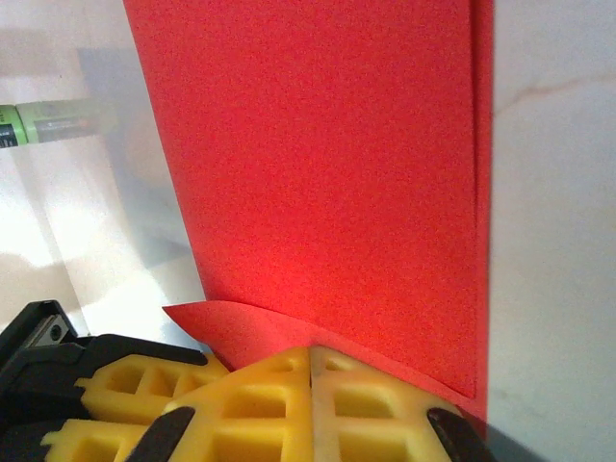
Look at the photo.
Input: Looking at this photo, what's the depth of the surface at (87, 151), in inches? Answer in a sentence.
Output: The distance between the lens and the surface at (87, 151) is 9.3 in.
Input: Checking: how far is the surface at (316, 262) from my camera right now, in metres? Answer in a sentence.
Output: From the lens, the surface at (316, 262) is about 0.079 m away.
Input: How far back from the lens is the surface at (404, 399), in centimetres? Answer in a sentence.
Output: The surface at (404, 399) is at a depth of 6.6 cm.
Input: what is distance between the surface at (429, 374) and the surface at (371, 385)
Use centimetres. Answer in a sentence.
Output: Taking depth into account, the surface at (429, 374) and the surface at (371, 385) are 1.2 cm apart.
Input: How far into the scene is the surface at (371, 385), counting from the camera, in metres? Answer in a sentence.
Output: The estimated depth of the surface at (371, 385) from the camera is 0.072 m.
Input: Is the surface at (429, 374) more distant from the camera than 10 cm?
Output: nope
